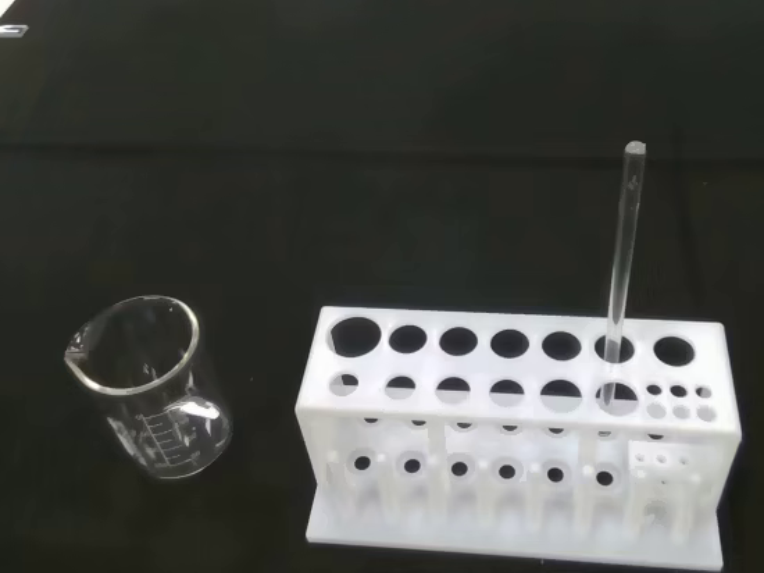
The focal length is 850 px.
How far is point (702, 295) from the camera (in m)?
0.60
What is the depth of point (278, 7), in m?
0.91
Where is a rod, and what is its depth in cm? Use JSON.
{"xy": [620, 253], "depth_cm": 38.0}
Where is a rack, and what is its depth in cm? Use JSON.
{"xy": [517, 441], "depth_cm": 51.6}
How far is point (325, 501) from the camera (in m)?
0.50
